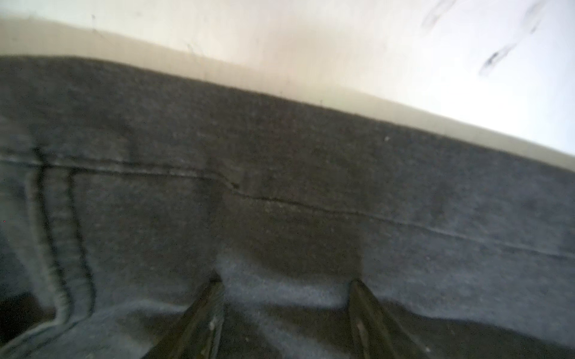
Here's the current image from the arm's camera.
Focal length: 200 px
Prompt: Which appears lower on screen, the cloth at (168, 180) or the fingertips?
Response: the fingertips

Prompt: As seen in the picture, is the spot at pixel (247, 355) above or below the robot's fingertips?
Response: below

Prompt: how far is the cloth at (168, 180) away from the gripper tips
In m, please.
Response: 0.069

